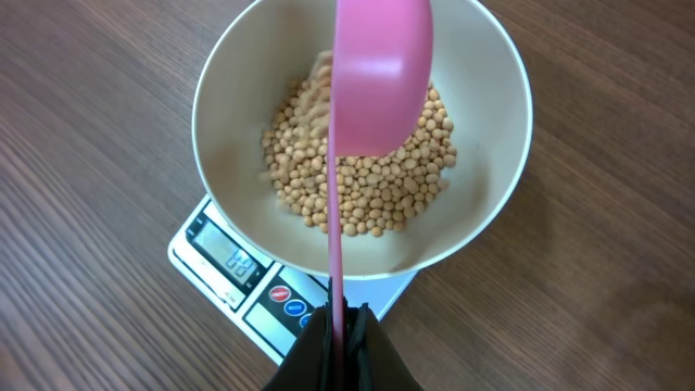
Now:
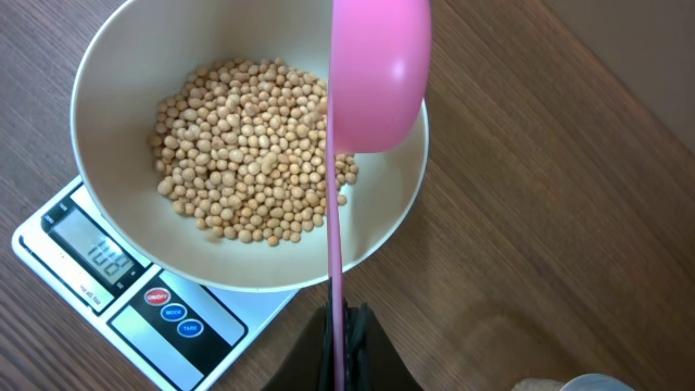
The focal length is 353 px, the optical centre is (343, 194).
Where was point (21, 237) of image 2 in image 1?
[173, 249]
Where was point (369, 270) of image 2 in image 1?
[484, 258]
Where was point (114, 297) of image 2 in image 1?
[245, 295]
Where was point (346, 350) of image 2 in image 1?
on the gripper
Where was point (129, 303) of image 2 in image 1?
[258, 300]
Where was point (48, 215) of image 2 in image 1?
[189, 229]
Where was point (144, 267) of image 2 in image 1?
[266, 267]
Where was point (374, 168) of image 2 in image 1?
[473, 147]
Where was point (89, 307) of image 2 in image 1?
[227, 305]
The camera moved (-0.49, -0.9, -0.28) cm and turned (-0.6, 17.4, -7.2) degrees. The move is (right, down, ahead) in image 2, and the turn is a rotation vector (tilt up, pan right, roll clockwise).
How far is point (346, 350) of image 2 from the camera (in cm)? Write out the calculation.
Same point in image 1: it moves with the camera, so can't triangulate
Depth ≈ 7.7 cm
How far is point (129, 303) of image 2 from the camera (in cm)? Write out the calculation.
Same point in image 1: (258, 300)
Lens distortion: small
Corrected for the turn = (258, 300) rotated by (0.6, -17.4, 7.2) degrees = (117, 290)
Shift in y = 290 − 303 = -13 px
Pixels from centre = 290 − 194 = 96 px
Depth = (focal length × move down − pixels from centre × move ahead) / shift = (353 × (-0.9) − 96 × (-0.28)) / (-13) = (-317.7 − (-26.88)) / (-13) = -290.82 / (-13) = 22.4 cm
